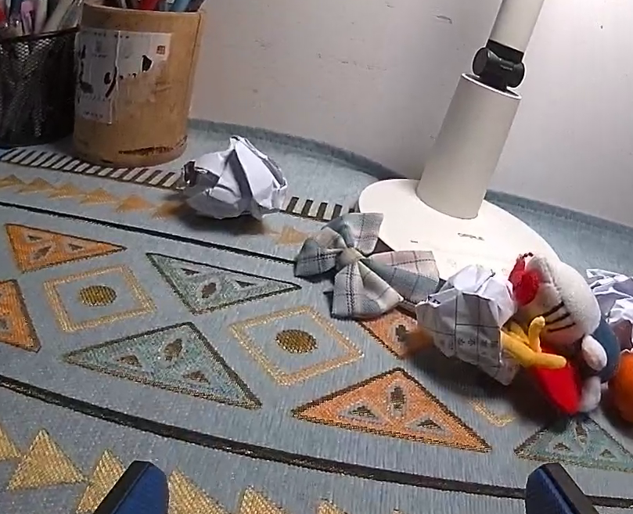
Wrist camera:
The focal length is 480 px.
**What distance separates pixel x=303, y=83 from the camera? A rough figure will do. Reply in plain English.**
Approximately 39 cm.

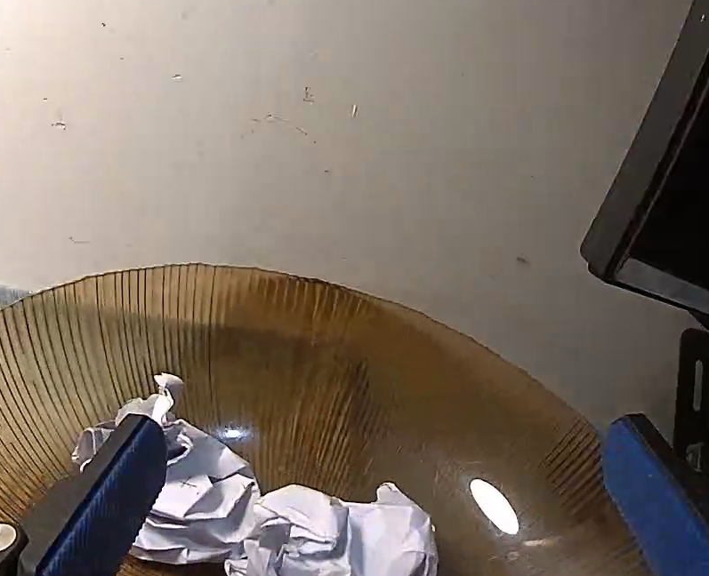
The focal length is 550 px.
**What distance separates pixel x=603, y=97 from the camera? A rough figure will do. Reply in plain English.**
Approximately 21 cm.

